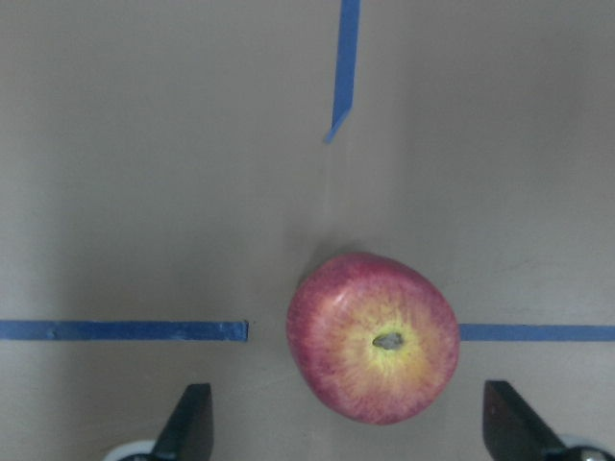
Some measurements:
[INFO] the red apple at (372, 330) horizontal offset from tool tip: right by 1.4 centimeters
